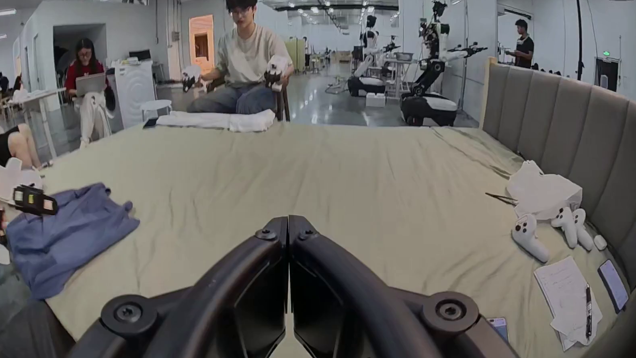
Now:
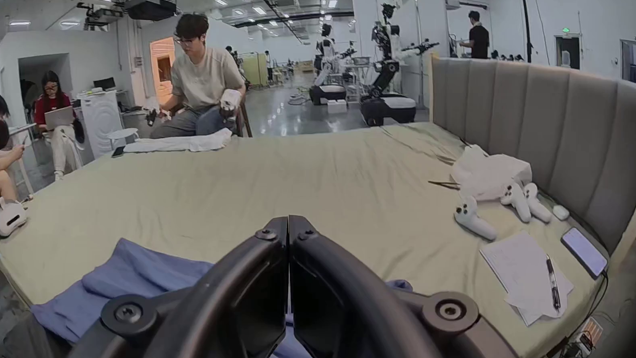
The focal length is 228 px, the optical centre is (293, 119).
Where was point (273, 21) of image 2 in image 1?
[314, 8]
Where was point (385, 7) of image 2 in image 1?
[435, 4]
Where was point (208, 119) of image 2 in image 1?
[251, 98]
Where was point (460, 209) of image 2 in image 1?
[519, 227]
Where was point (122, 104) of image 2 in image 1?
[156, 76]
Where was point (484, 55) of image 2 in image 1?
[530, 67]
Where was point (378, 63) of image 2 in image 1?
[423, 61]
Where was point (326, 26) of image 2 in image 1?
[371, 17]
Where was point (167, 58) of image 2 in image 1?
[204, 36]
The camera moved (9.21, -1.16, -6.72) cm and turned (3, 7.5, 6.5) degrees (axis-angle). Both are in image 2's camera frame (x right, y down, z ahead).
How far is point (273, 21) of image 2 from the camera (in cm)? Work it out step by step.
Same point in image 1: (314, 8)
Lens distortion: too large to triangulate
Estimated depth ~ 747.3 cm
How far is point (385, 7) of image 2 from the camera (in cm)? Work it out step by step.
Same point in image 1: (435, 4)
Lens distortion: too large to triangulate
Estimated depth ~ 250.8 cm
